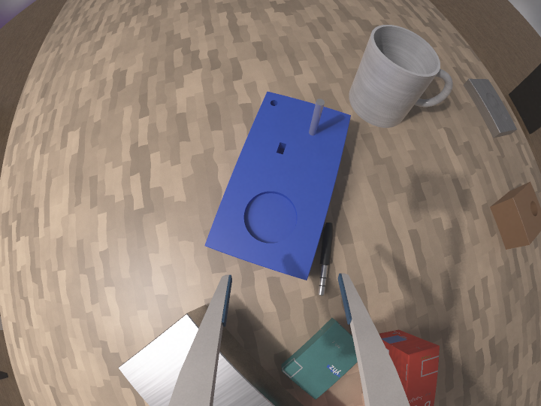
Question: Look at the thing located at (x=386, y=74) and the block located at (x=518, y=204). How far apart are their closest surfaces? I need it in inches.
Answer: 5.7 inches

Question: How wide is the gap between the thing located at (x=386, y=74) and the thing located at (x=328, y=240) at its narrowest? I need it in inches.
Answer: 5.3 inches

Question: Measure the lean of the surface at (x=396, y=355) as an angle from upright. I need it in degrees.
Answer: 0 degrees

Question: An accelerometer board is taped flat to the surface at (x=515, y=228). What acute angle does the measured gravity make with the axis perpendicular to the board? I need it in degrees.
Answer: 90 degrees

